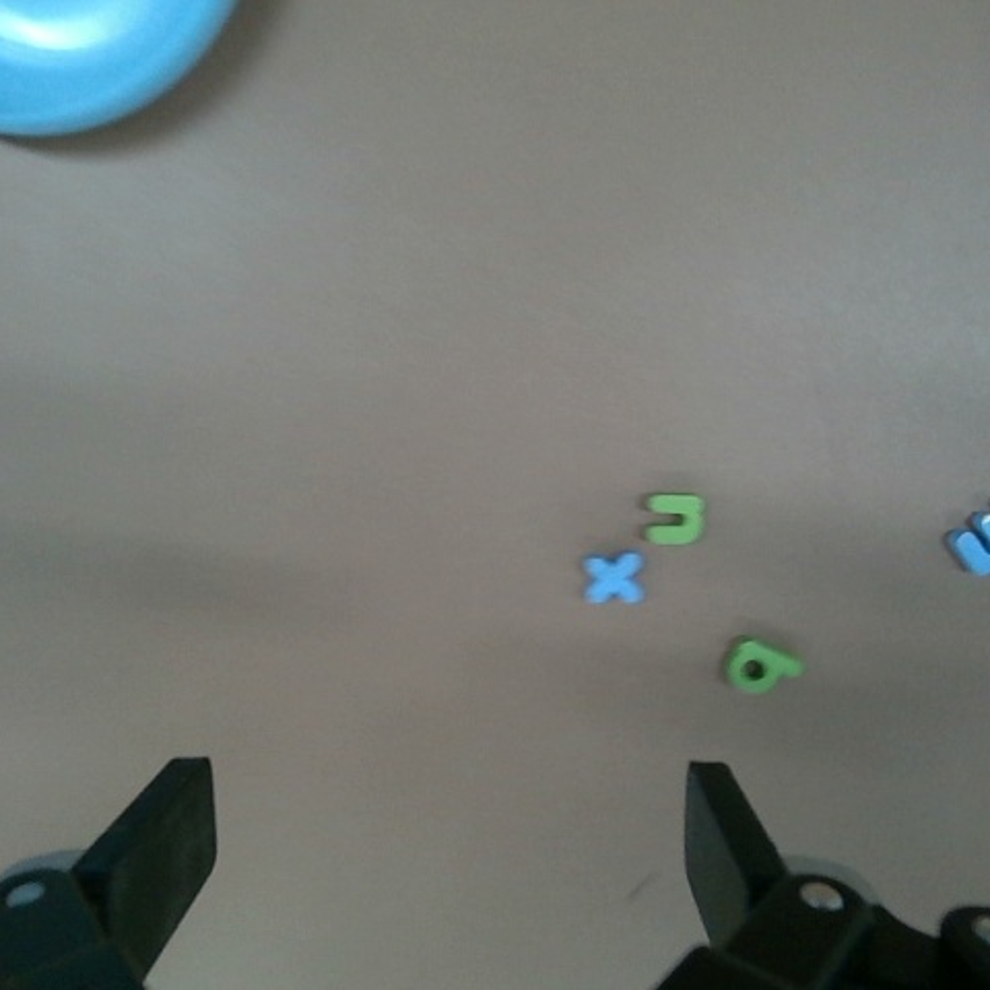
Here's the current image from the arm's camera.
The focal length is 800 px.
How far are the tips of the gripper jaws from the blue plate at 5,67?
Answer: The fingertips are 359 mm from the blue plate at 5,67.
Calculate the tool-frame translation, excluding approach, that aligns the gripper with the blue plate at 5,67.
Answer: The in-plane displacement from the gripper axis to the blue plate at 5,67 amounts to 198 mm left and 231 mm up.
